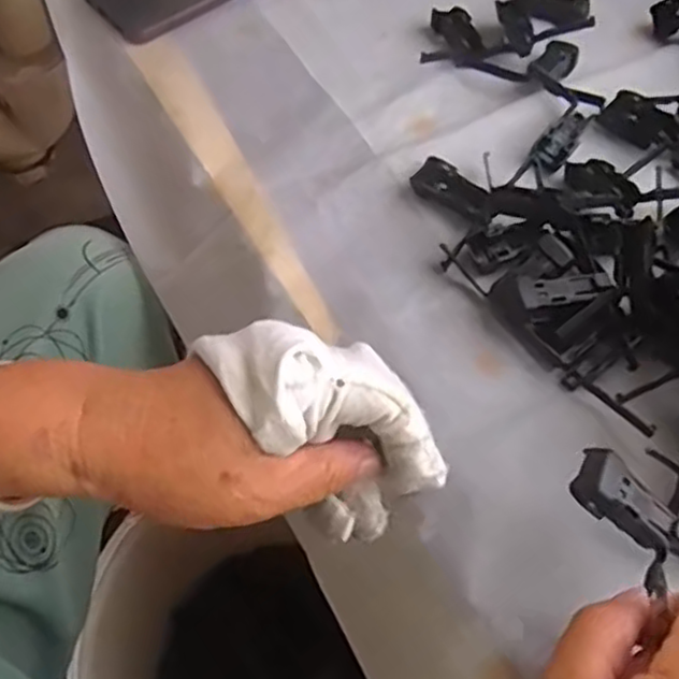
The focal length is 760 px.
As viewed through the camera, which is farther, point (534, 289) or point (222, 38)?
point (222, 38)

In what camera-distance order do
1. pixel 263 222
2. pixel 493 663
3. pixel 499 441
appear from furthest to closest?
pixel 263 222
pixel 499 441
pixel 493 663

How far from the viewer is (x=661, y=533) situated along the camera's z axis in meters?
0.294

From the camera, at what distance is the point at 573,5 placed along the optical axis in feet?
1.632

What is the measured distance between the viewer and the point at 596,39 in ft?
1.614

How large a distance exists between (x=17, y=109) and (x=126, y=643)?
495 mm

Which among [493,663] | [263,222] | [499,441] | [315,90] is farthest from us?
[315,90]

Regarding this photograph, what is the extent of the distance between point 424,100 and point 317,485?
11.04 inches

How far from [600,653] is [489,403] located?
0.124 m

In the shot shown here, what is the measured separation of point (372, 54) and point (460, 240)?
0.162m

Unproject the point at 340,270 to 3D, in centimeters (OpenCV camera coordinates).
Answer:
(0.0, -3.6, 39.4)

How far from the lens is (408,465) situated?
0.940ft

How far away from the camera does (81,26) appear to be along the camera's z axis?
497mm

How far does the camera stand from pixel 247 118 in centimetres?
45.2

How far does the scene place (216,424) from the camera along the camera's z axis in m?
0.257

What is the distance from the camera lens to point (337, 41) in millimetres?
496

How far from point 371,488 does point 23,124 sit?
576 mm

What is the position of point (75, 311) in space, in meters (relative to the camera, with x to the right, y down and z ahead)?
(-0.150, -0.016, 0.426)

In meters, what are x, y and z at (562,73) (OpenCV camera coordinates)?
(0.138, -0.165, 0.470)

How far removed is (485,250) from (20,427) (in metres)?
0.246

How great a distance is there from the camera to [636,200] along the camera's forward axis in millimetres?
402

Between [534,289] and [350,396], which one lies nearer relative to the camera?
[350,396]

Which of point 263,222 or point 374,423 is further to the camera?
point 263,222
